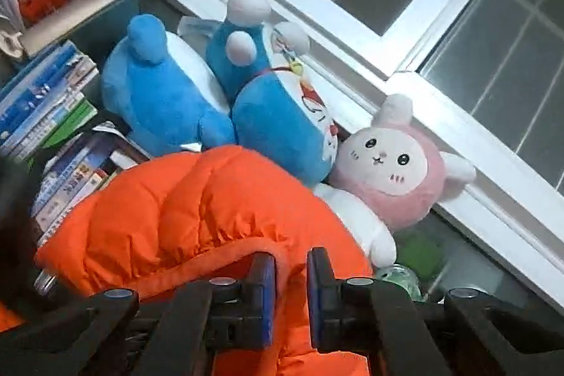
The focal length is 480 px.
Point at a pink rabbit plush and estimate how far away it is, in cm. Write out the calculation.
Position in the image: (391, 174)
Endpoints: (347, 138), (425, 215)
Apparent size = sqrt((425 - 347)**2 + (215 - 138)**2) = 110 px
Actual size ~ 14.9 cm
Distance from the camera = focal length * actual size / apparent size = 480 * 14.9 / 110 = 65.0 cm
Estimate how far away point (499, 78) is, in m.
0.894
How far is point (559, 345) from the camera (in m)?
0.069
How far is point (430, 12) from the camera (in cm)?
76.6
